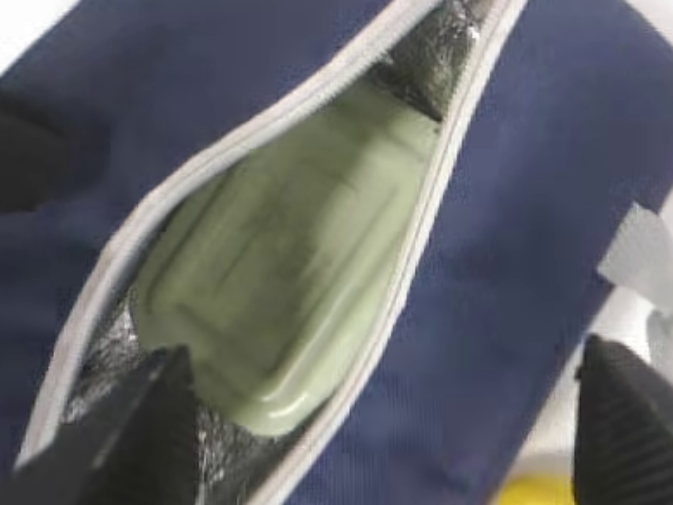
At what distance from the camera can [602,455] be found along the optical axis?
10.6cm

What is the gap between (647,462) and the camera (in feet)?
0.302

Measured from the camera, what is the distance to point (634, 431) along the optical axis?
95 mm

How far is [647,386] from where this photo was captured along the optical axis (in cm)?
10.0

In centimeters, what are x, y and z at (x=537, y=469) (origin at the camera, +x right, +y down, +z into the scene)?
(7.1, 7.7, 30.1)

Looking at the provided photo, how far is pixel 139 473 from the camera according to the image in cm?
9.8

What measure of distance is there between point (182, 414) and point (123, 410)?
0.58 inches

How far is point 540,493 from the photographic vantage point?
296 millimetres

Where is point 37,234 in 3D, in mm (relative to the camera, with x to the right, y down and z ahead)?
(-60, -4, 177)

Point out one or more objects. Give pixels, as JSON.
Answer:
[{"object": "sage-green lunch box", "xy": [294, 267]}]

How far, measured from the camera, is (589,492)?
0.113 metres

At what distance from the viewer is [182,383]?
0.114 metres
